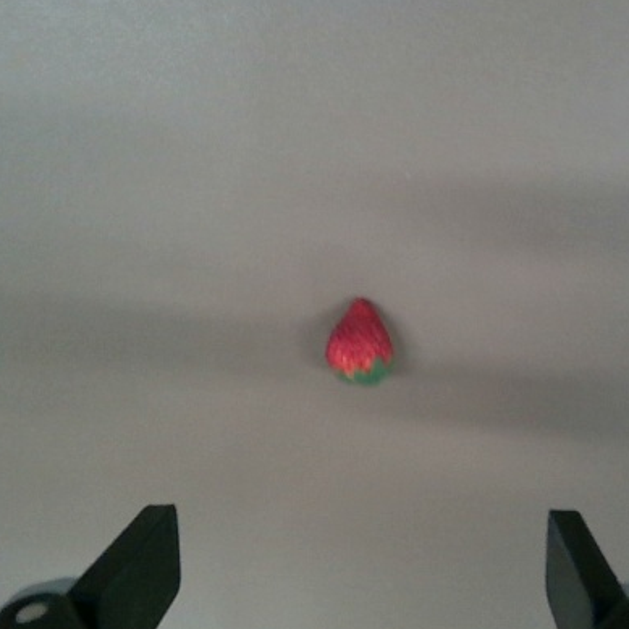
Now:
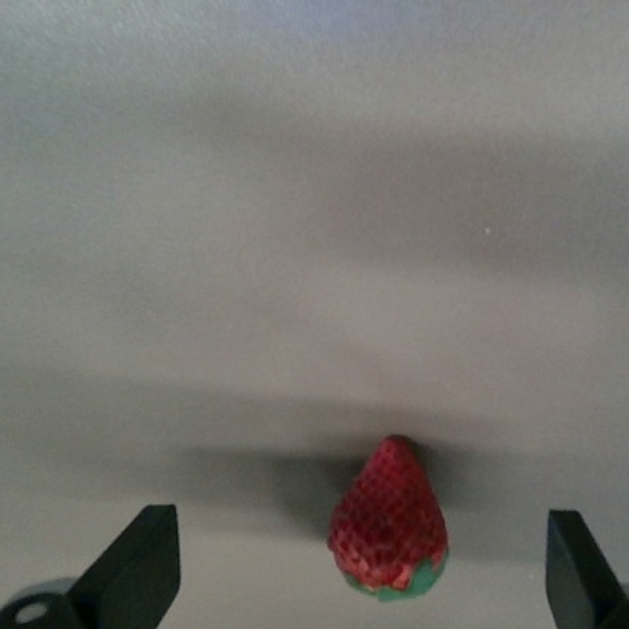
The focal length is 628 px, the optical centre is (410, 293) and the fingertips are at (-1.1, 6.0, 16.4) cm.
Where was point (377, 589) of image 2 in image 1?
[353, 373]
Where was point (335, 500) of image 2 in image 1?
[326, 340]
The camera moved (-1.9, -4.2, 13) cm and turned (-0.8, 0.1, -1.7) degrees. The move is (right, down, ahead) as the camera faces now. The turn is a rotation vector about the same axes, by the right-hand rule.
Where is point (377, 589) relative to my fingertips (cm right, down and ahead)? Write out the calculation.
Match in image 1: (353, 373)
Lens distortion: small
With the camera's turn undone = (353, 373) rotated by (0.8, -0.1, 1.7) degrees = (350, 362)
Disparity in y = 362 - 589 = -227 px
Pixels from centre = 362 - 293 = 69 px
Depth = (focal length * move down - pixels from centre * move ahead) / disparity = (628 * (-4.2) - 69 * 13) / (-227) = (-2637.6 - 897) / (-227) = -3534.6 / (-227) = 15.6 cm
Right of the camera = (x - centre x) * depth / focal length = (377 - 410) * 15.6 / 628 = -0.8 cm
Down from the camera = (y - centre y) * depth / focal length = (589 - 293) * 15.6 / 628 = 7.4 cm
From the fingertips = (right, down, depth) - fingertips = (-0.8, 7.4, 15.6) - (-1.1, 6.0, 16.4) = (0.3, 1.4, -0.8) cm
Would the fingertips close on that exact spot? maybe
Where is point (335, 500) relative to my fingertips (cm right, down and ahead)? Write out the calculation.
Match in image 1: (326, 340)
Lens distortion: small
With the camera's turn undone = (326, 340) rotated by (0.8, -0.1, 1.7) degrees = (324, 329)
Disparity in y = 329 - 500 = -171 px
Pixels from centre = 329 - 293 = 36 px
Depth = (focal length * move down - pixels from centre * move ahead) / disparity = (628 * (-4.2) - 36 * 13) / (-171) = (-2637.6 - 468) / (-171) = -3105.6 / (-171) = 18.2 cm
Right of the camera = (x - centre x) * depth / focal length = (335 - 410) * 18.2 / 628 = -2.2 cm
Down from the camera = (y - centre y) * depth / focal length = (500 - 293) * 18.2 / 628 = 6.0 cm
From the fingertips = (right, down, depth) - fingertips = (-2.2, 6.0, 18.2) - (-1.1, 6.0, 16.4) = (-1.1, 0.0, 1.8) cm
Would the fingertips close on that exact spot? no
